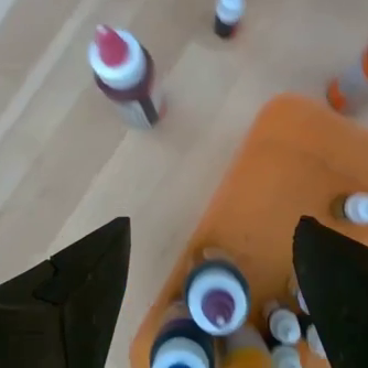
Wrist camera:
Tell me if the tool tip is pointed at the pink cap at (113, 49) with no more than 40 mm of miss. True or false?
false
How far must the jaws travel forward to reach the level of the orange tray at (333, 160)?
160 mm
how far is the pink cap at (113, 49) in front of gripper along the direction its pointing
89 mm
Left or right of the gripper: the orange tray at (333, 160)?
right
